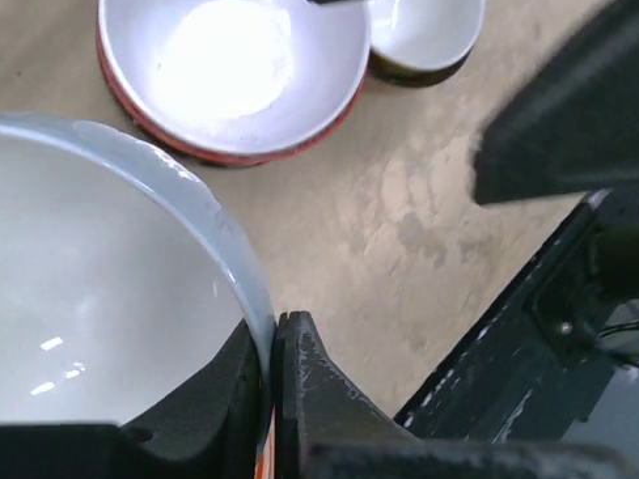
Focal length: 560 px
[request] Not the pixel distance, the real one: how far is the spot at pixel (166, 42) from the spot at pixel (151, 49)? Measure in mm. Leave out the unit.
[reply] 9
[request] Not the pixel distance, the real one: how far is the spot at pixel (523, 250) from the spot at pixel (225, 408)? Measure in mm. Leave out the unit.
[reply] 403
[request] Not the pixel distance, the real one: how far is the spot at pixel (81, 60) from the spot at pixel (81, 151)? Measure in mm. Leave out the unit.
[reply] 202
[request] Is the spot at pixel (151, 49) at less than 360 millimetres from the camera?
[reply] Yes
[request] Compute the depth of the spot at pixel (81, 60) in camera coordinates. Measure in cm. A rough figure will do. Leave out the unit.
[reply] 29
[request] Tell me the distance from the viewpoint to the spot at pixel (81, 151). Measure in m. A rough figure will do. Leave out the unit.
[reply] 0.11
